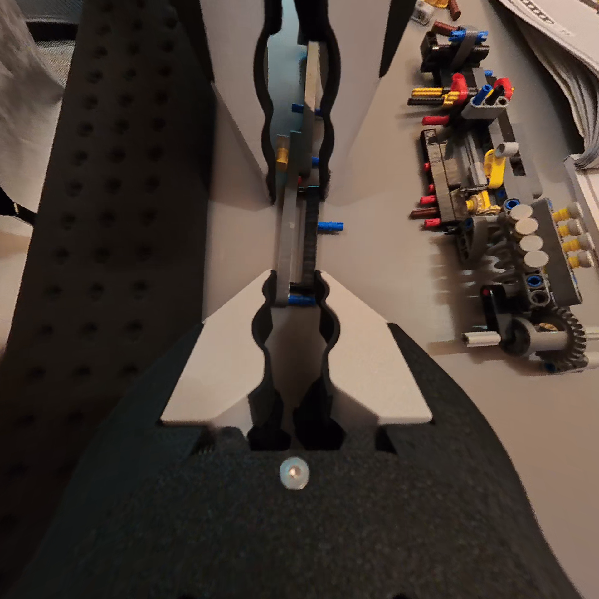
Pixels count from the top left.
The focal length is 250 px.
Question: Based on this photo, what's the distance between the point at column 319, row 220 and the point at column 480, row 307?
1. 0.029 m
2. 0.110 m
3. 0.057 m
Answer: 2

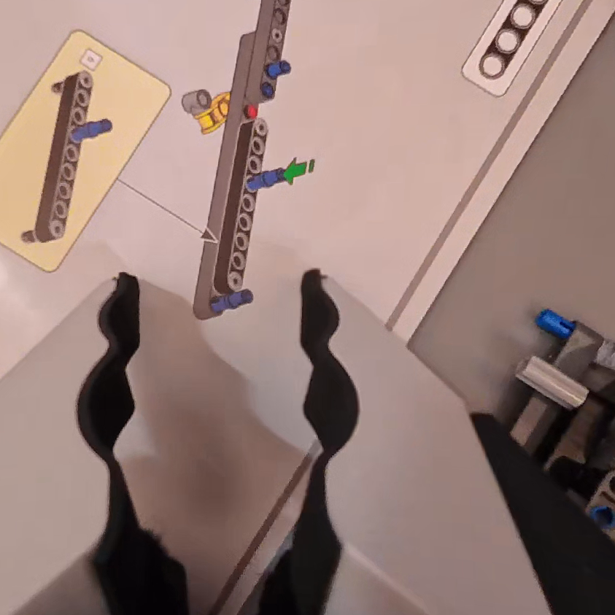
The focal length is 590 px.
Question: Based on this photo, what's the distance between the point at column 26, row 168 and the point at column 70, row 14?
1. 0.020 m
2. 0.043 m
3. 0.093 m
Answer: 2

